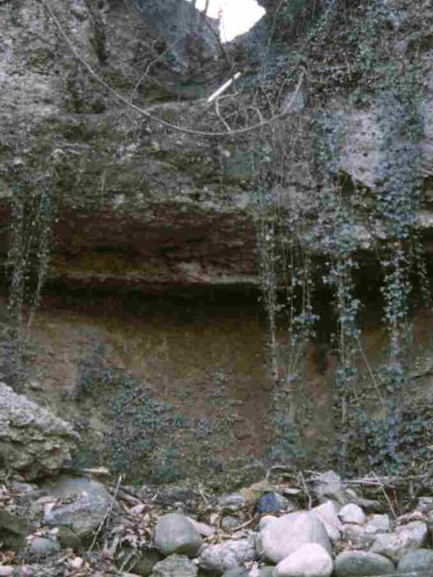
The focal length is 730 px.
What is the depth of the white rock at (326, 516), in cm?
416.8
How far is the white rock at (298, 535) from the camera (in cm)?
371.1
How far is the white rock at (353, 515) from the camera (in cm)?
425.0
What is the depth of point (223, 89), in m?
5.99
